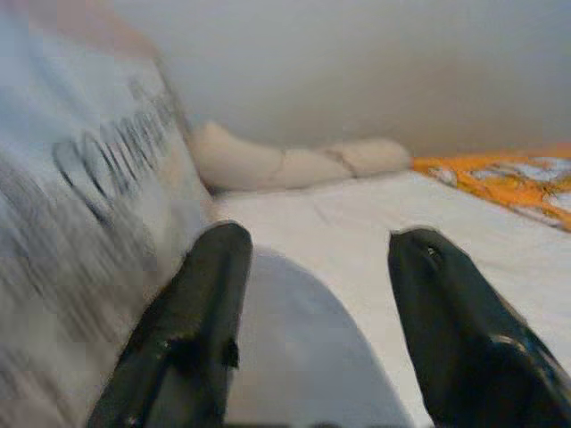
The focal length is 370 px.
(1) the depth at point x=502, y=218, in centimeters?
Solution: 84.5 cm
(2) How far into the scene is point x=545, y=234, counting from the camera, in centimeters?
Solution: 76.4 cm
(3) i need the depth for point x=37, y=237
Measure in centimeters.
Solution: 15.0 cm
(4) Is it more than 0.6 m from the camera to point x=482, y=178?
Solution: yes
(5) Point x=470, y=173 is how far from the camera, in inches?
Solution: 44.5 in
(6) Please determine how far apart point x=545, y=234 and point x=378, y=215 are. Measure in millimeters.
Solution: 346 mm
